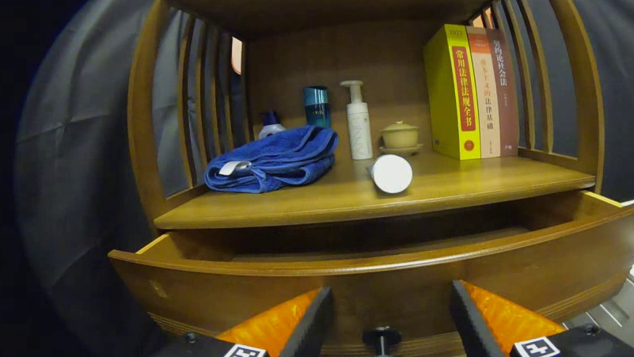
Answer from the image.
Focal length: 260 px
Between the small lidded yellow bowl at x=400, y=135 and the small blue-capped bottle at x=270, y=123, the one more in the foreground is the small lidded yellow bowl.
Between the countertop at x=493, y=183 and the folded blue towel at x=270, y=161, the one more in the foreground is the countertop.
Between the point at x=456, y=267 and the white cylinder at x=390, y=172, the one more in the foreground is the point at x=456, y=267.
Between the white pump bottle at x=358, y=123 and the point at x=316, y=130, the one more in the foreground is the point at x=316, y=130.
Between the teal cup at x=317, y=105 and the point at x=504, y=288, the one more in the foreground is the point at x=504, y=288.
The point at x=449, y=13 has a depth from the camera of 0.401 meters.
